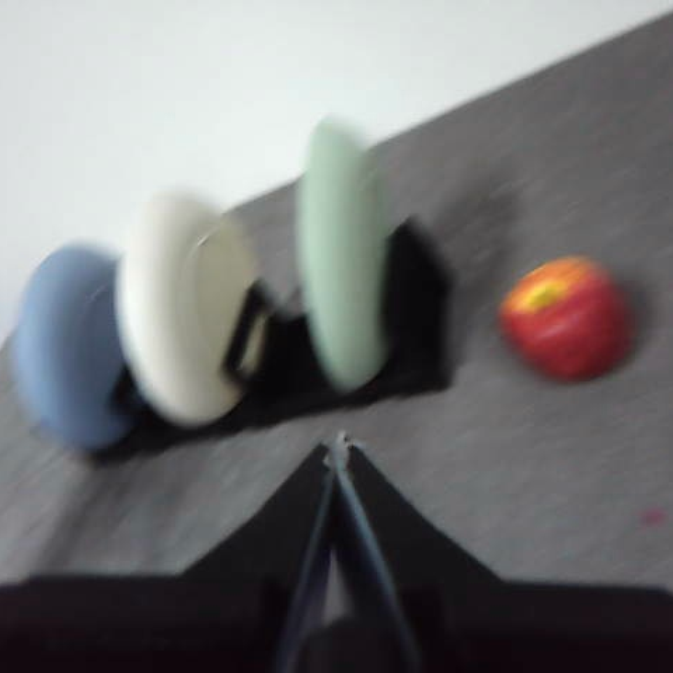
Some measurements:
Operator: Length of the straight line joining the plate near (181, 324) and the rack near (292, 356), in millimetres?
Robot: 133 millimetres.
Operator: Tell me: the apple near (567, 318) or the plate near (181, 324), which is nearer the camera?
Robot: The apple.
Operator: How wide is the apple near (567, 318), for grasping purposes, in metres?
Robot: 0.071 metres.
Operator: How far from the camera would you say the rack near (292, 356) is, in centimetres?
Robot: 57.7 centimetres.
